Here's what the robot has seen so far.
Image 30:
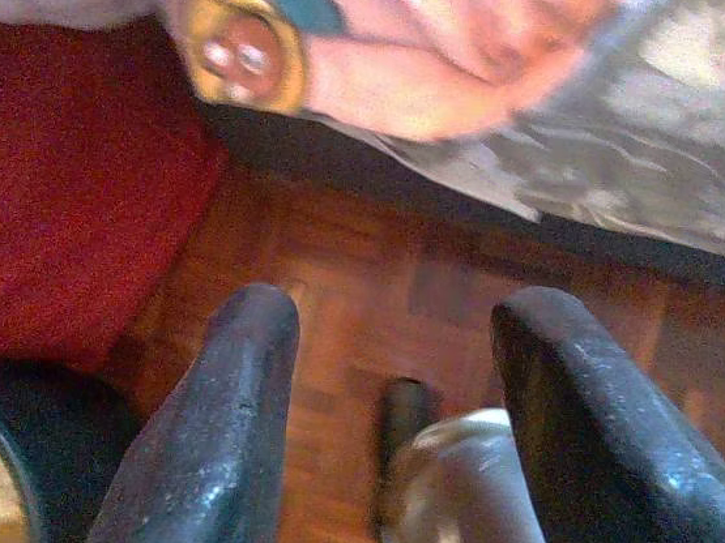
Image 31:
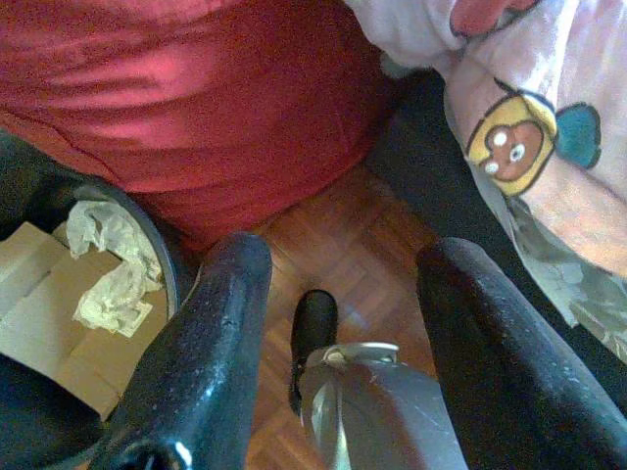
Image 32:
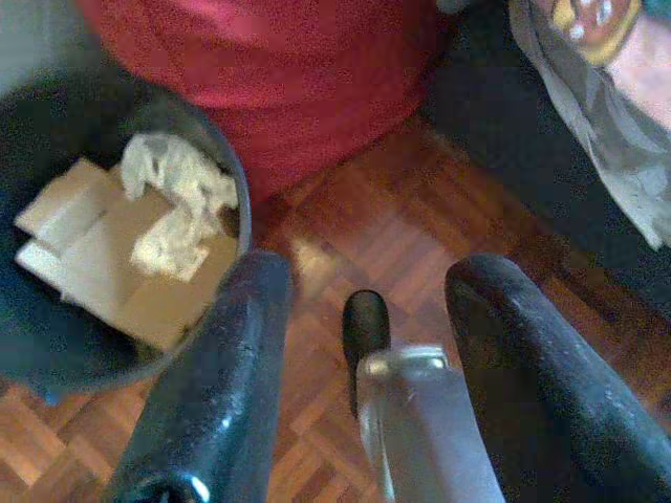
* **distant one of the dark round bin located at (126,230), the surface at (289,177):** the surface at (289,177)
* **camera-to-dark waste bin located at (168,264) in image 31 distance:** 35.3cm
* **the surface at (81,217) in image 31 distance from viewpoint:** 47.1cm
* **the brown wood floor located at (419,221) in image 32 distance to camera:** 67.1cm
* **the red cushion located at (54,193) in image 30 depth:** 43.3cm
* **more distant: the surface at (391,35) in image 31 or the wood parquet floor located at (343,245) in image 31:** the wood parquet floor located at (343,245) in image 31
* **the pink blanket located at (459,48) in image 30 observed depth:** 27.7cm
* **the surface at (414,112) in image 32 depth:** 69.6cm
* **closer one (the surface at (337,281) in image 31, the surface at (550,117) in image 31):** the surface at (550,117) in image 31
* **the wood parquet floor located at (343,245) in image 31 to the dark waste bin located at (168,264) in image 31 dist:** 36.1cm
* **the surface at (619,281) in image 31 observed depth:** 38.3cm
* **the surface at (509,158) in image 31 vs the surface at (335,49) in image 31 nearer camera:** the surface at (509,158) in image 31
